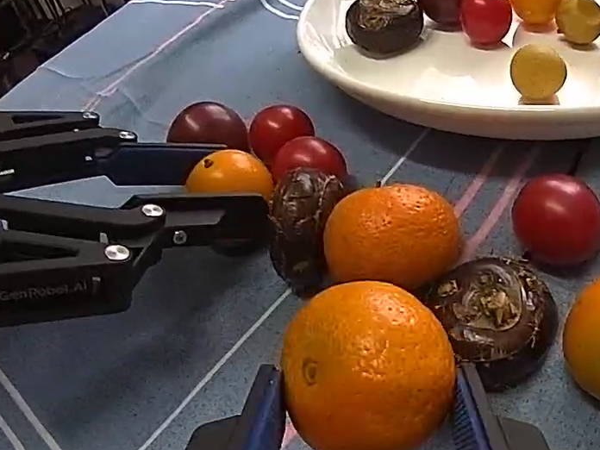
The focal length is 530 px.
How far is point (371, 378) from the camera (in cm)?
10.6
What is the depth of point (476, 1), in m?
0.253
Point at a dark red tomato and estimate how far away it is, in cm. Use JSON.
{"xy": [559, 215], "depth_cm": 16.3}
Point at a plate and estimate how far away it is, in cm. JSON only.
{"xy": [444, 84], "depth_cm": 25.2}
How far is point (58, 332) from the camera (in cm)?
20.5
